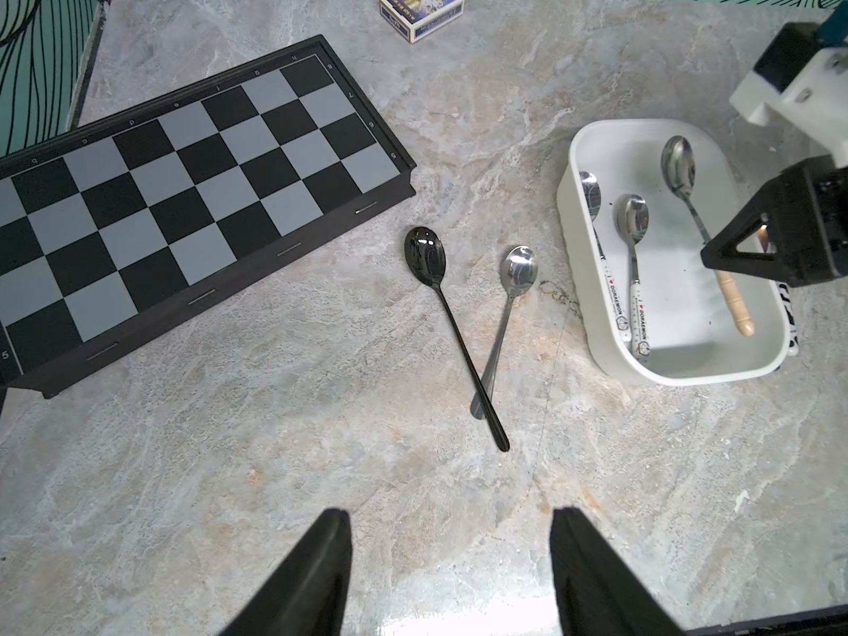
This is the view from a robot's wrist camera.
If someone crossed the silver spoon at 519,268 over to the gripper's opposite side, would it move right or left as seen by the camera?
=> left
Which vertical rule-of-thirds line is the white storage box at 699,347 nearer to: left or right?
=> right
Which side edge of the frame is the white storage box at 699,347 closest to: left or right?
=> right
